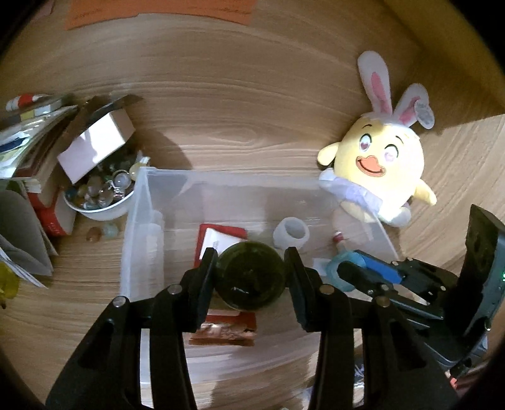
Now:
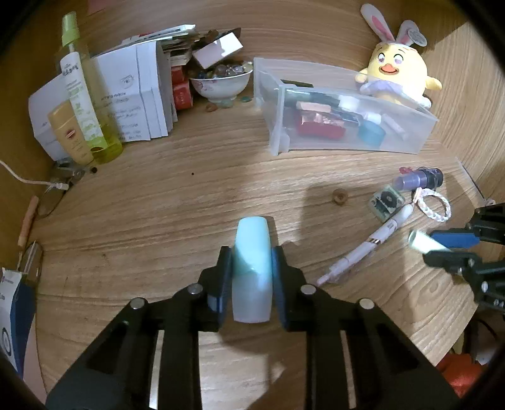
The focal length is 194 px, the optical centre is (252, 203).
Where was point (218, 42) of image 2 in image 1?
[87, 136]
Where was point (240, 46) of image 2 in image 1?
[121, 142]
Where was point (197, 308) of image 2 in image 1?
on the gripper
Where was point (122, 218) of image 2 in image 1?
out of view
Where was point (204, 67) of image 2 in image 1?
[73, 181]
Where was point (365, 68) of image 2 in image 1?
[335, 143]
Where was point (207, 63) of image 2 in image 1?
[76, 175]
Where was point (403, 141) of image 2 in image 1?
hidden
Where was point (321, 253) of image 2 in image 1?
out of view
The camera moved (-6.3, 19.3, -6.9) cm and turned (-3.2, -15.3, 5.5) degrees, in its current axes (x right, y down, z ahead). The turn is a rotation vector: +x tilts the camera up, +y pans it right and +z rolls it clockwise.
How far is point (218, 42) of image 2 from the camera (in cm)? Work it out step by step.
Match in image 1: (87, 136)
Lens distortion: too large to triangulate
Estimated depth ~ 21.5 cm
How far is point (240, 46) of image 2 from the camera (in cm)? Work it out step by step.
Match in image 1: (121, 142)
Lens distortion: too large to triangulate
Estimated depth ~ 22.7 cm
